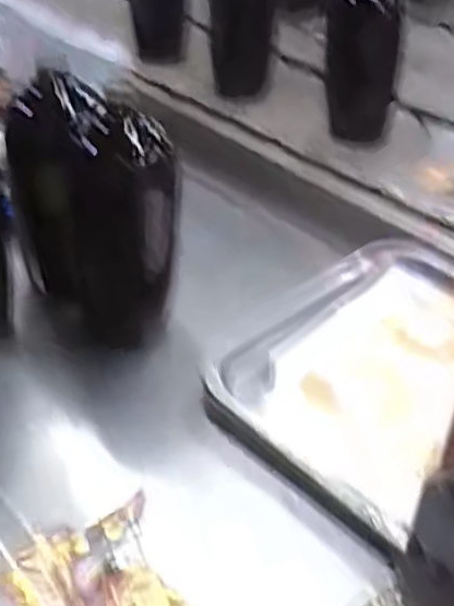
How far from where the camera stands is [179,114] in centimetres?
85.4

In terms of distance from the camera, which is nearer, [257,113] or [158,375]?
[158,375]

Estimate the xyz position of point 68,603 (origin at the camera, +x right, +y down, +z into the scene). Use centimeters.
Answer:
(-8.7, 16.5, 43.7)

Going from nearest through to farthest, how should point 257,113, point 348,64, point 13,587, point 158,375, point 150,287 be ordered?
point 13,587 → point 158,375 → point 150,287 → point 348,64 → point 257,113

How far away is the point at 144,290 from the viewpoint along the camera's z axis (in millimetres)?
701

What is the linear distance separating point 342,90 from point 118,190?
40.8 centimetres

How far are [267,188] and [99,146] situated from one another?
481mm

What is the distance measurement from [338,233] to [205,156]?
236 mm

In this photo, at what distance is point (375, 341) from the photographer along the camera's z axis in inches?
24.77

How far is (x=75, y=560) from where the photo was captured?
45.8cm

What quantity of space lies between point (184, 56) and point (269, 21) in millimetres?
148

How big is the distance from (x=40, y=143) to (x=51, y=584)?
0.326 meters

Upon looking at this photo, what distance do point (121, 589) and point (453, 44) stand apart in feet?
3.377

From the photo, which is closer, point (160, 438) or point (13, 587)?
point (13, 587)

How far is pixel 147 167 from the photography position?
56.8cm

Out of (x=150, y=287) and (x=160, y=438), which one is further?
(x=150, y=287)

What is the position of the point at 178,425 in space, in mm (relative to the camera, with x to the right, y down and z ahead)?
(-38, 96, 621)

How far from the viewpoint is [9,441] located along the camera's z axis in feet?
2.038

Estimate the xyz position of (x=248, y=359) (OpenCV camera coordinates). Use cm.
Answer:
(1.6, 4.3, 60.1)

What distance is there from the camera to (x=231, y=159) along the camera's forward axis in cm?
95.8

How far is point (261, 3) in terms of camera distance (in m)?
1.044

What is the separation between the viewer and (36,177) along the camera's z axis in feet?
2.111

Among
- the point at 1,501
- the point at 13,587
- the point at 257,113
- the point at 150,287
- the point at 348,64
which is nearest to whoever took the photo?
the point at 13,587
